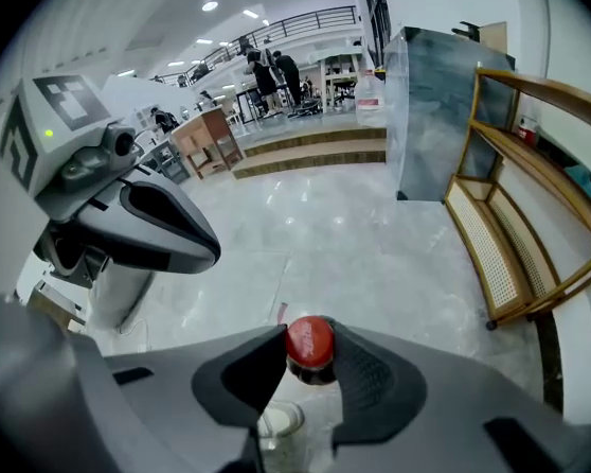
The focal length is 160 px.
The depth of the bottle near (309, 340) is 0.08 metres.
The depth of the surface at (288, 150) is 1.57 metres.
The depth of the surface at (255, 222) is 1.00 metres.
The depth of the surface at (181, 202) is 0.13 metres.
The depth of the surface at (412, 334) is 0.38 metres.
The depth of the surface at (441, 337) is 0.33 metres.
